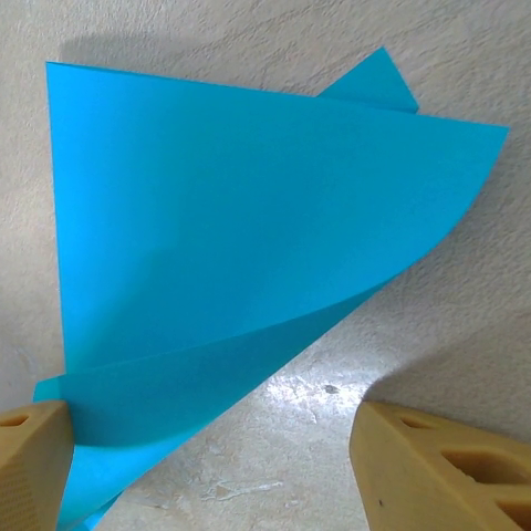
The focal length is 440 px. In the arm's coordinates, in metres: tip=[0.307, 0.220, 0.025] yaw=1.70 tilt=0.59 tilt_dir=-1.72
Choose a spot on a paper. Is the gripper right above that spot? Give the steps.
Paper: at (225, 243)
Spot straight below the gripper: (218, 416)
Error right in the picture ≈ -0.004 m
Error up in the picture ≈ 0.036 m
Picture right, in the arm's axes = (cos(yaw), sin(yaw)) = (cos(1.70), sin(1.70)) = (-0.129, 0.992)
Picture up, in the arm's axes = (-sin(yaw), cos(yaw)) = (-0.992, -0.129)
Move = error right * picture right + error up * picture up = -0.004 * (-0.129, 0.992) + 0.036 * (-0.992, -0.129) = (-0.035, -0.009) m
Goal = tip + move = (0.307, 0.220) + (-0.035, -0.009) = (0.272, 0.211) m
Distance to move = sqrt((-0.035)^2 + (-0.009)^2) = 0.036 m
Lined up (within 0.02 m)? 0.036 >= 0.02, so no
